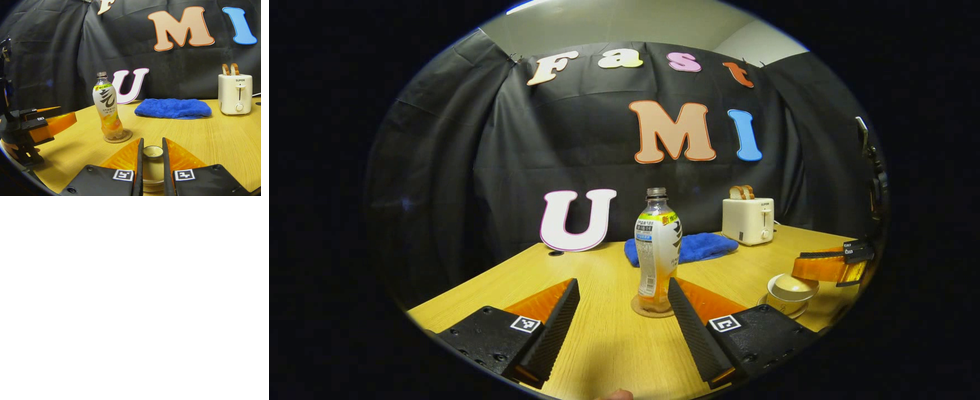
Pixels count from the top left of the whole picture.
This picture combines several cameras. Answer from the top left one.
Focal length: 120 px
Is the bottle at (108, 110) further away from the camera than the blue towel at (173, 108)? No.
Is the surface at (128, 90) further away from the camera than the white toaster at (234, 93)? Yes.
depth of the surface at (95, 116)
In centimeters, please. 59.9 cm.
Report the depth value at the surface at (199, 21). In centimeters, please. 44.6 cm.
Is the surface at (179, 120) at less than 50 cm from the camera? Yes.
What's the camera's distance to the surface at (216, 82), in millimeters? 523 mm.
